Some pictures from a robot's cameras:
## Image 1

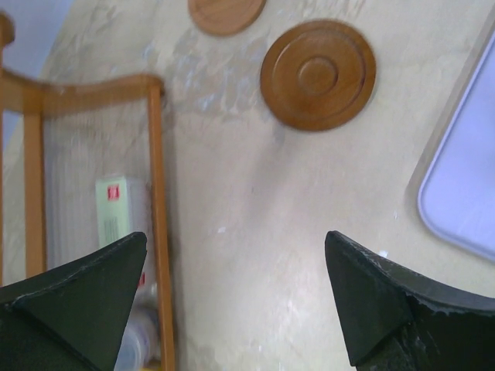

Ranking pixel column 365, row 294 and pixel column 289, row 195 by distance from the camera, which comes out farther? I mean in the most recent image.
Pixel column 289, row 195

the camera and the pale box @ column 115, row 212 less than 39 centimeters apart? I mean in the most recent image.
Yes

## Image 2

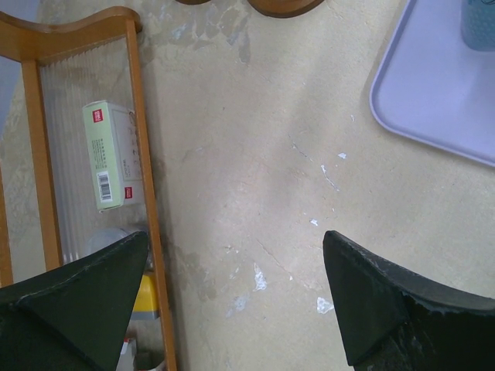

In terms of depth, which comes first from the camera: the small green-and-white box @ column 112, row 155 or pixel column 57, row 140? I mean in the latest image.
The small green-and-white box @ column 112, row 155

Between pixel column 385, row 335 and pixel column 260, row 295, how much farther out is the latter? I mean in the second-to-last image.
21.5 centimeters

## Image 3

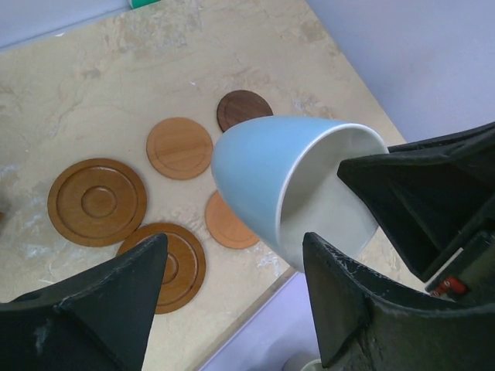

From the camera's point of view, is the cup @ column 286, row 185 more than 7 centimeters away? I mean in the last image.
Yes

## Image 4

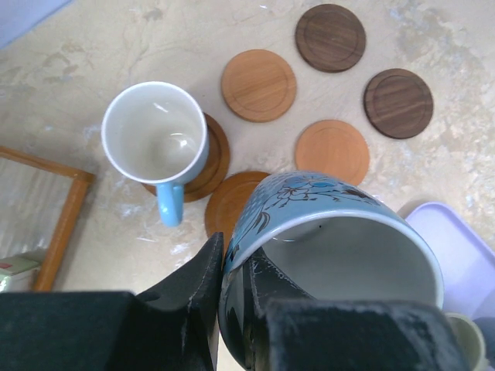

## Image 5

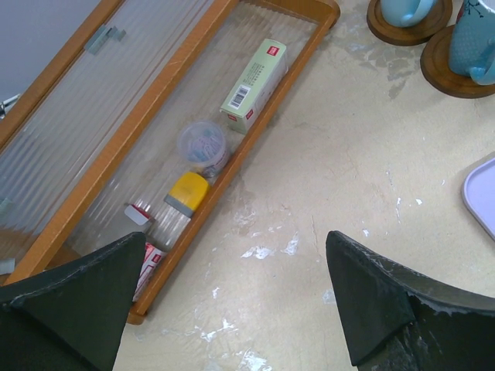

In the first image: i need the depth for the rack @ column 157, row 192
30.6 centimeters

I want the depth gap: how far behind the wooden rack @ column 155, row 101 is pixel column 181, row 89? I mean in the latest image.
19.9 centimeters

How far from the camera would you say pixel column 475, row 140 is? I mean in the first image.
25.5 centimeters

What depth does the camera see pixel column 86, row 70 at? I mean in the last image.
30.4 centimeters

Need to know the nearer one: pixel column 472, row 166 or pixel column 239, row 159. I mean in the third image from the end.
Pixel column 472, row 166

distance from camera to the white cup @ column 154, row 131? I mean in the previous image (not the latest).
31.0 centimeters

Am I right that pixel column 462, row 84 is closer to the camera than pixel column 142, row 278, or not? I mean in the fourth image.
No

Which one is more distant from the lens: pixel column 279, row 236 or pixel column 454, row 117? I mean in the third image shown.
Pixel column 454, row 117

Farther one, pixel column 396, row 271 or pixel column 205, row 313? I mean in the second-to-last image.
Pixel column 396, row 271

